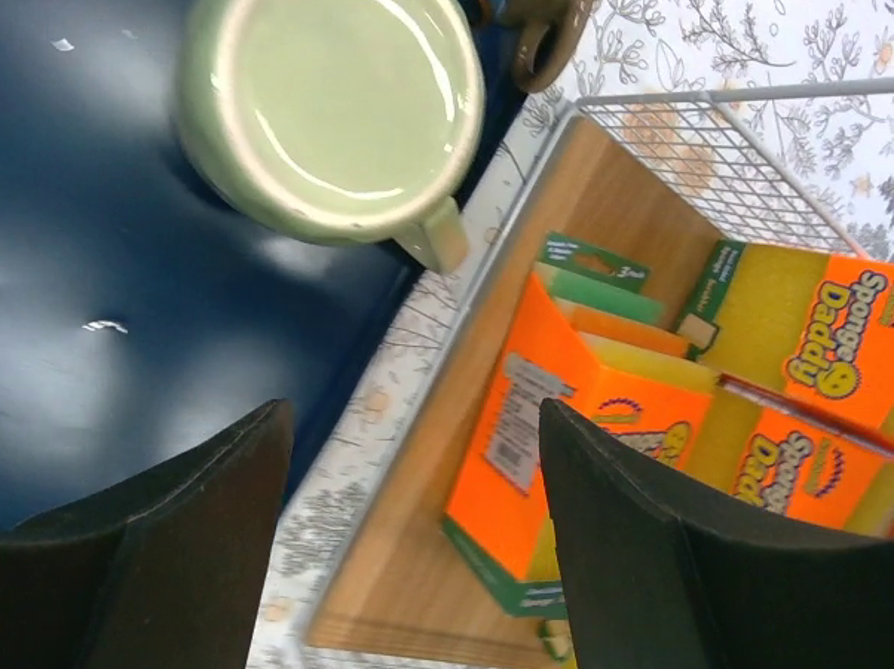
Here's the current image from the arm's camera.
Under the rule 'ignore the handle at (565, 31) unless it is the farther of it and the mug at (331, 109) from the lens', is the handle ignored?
no
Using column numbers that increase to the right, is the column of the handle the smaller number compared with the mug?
no
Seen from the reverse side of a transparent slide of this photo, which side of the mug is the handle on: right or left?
left
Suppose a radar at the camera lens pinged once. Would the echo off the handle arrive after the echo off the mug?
yes
